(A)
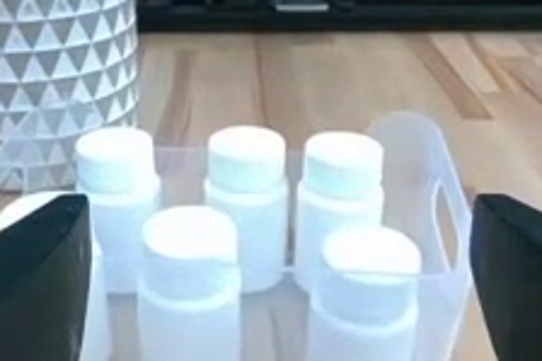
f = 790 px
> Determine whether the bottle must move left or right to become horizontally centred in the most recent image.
Right.
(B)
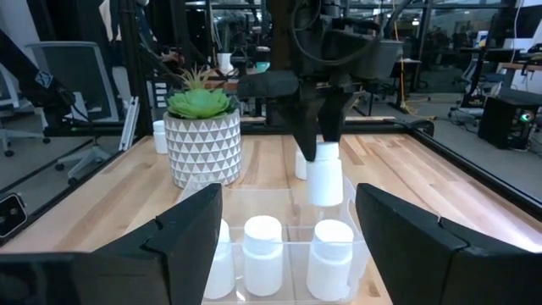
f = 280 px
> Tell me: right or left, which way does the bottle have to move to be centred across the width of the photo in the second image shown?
Right.
